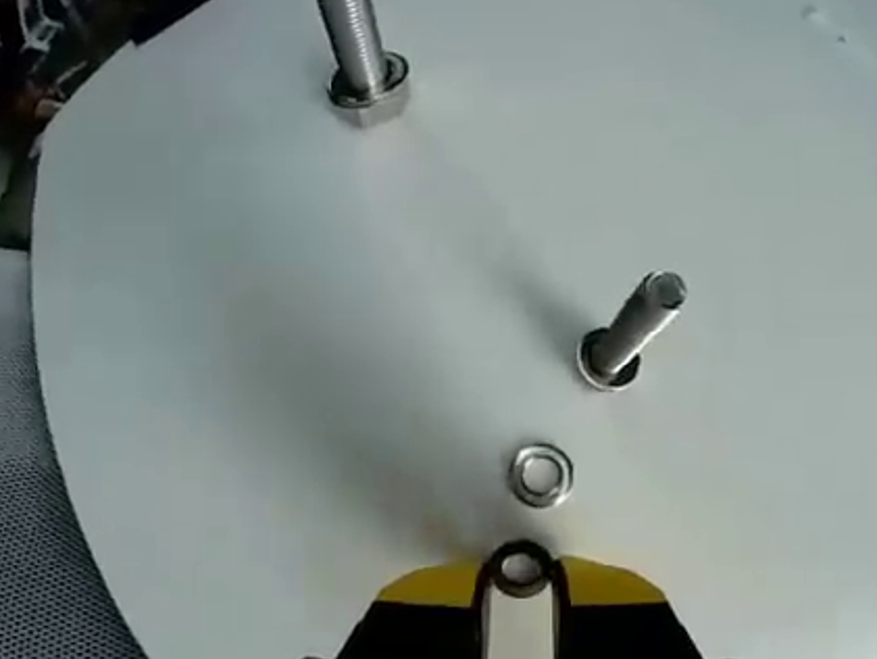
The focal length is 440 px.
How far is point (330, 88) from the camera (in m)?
0.143
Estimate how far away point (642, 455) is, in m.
0.127
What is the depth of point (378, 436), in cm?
12.7
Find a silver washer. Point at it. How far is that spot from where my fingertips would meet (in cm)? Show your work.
Where the fingertips would meet: at (541, 548), depth ≈ 12.8 cm
Silver washer: at (550, 495), depth ≈ 12.3 cm
Ahead = object depth − fingertip depth = 12.3 − 12.8 = -0.5 cm
Right of the fingertips ≈ 0.2 cm
Down from the fingertips ≈ -1.9 cm
Total distance = √(ahead² + right² + down²) = √((-0.5)² + 0.2² + (-1.9)²) = 2.0 cm
